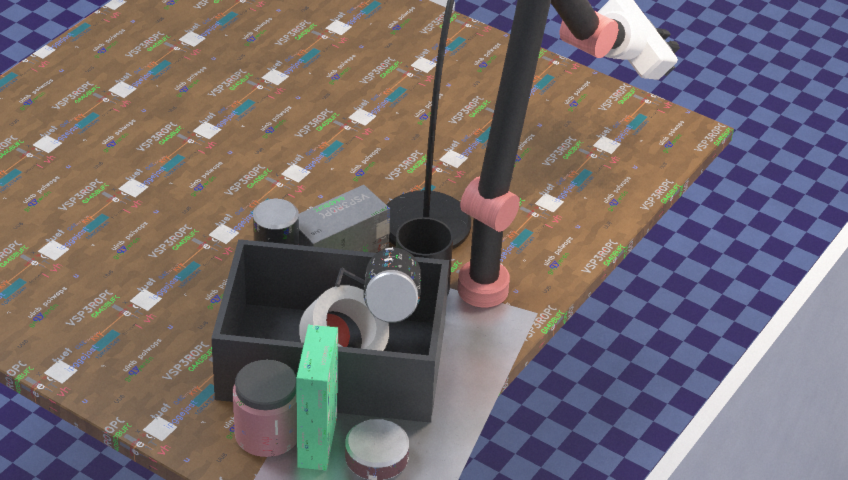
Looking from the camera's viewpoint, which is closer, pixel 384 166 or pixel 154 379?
pixel 154 379

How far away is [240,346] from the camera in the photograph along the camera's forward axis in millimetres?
2445

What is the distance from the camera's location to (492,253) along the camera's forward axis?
2625 millimetres

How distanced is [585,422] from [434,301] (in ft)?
3.509

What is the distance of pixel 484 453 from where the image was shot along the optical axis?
3.535m

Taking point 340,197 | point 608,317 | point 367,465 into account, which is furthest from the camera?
point 608,317

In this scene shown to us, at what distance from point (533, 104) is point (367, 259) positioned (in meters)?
0.595

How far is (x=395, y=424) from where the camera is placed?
2452 millimetres

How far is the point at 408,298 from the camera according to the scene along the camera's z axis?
2.445 m

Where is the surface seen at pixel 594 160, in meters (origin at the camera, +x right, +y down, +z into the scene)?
(0.274, -0.128, 2.942)

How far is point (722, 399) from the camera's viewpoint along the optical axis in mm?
2146

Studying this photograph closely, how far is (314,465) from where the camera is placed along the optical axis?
2.428 metres

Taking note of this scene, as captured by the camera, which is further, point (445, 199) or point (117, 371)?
point (445, 199)

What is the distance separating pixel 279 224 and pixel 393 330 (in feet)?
0.732

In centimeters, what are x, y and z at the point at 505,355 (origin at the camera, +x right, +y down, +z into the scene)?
(11.6, 16.4, 260.6)

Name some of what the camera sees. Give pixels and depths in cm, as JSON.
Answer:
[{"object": "jar", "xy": [392, 285], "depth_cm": 244.0}]

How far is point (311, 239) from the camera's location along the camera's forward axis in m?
2.658

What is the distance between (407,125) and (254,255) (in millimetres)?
497
